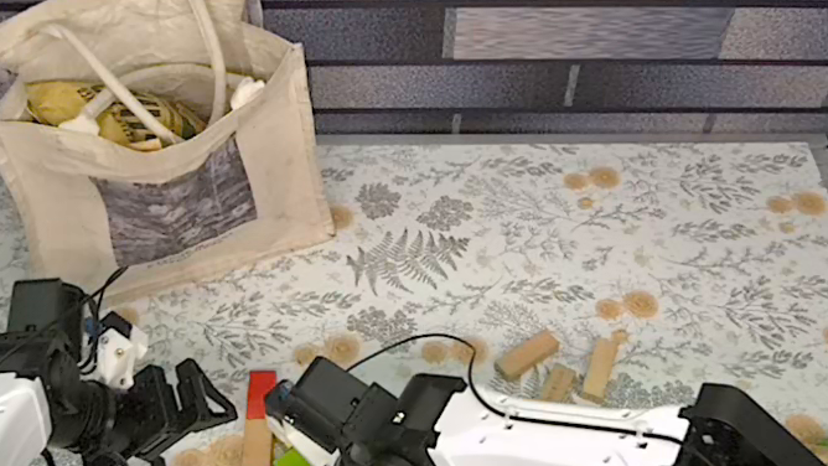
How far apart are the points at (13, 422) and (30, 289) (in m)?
0.177
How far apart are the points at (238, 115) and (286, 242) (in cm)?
28.8
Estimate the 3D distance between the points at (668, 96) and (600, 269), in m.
0.292
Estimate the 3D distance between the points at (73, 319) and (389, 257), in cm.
45.7
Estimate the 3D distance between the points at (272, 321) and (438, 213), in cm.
26.2
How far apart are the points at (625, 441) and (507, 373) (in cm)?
45.6
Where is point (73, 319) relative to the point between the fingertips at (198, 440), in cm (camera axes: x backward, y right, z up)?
11.5, -8.1, 12.8
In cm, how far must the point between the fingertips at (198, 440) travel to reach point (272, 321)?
22.0
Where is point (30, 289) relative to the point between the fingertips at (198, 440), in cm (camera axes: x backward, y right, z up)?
13.4, -10.9, 15.4
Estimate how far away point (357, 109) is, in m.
1.241
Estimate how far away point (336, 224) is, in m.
1.135
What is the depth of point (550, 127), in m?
1.275
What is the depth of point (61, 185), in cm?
89.5
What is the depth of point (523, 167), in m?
1.211
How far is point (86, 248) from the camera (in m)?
0.977
